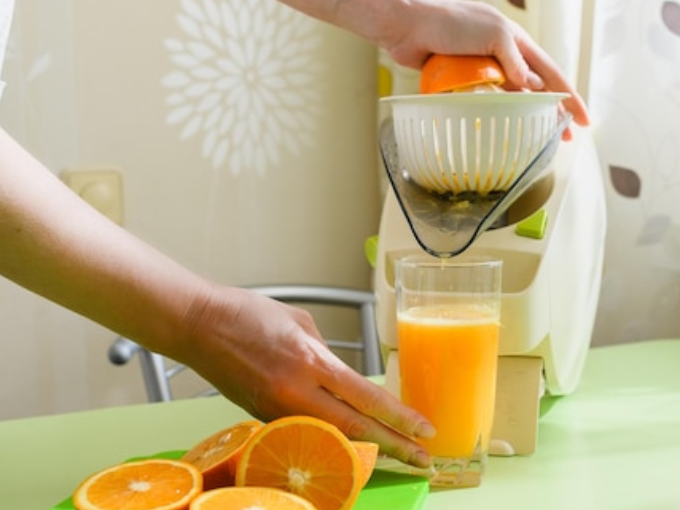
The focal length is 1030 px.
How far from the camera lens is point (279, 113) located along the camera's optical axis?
2.03 metres

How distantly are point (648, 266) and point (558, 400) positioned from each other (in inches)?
18.9

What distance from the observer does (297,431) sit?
0.78 metres

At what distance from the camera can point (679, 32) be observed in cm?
148

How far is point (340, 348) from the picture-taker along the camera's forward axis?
2069mm

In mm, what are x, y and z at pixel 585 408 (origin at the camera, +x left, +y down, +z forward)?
(-274, 172, 1137)

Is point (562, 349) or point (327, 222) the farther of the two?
point (327, 222)

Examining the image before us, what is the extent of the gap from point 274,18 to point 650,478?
1346 mm

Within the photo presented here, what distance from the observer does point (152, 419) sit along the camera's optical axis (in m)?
1.12

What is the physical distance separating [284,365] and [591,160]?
0.50 m

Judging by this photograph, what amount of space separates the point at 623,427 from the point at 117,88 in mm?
1177

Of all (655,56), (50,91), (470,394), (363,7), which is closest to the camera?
(470,394)

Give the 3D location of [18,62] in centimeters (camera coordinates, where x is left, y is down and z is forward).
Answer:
(56, -33, 183)

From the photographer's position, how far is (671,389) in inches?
47.6

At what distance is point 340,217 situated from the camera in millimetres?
2082

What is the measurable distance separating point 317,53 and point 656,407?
1.14 m

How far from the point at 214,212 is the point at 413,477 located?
3.82ft

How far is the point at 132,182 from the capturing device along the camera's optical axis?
6.30 feet

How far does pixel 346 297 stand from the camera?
1.85m

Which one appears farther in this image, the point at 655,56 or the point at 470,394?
the point at 655,56

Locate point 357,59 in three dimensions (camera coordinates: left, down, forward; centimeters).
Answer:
(-4, -39, 207)

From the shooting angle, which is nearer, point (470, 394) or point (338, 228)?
point (470, 394)

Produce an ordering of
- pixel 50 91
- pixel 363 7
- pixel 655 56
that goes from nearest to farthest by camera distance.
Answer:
1. pixel 363 7
2. pixel 655 56
3. pixel 50 91
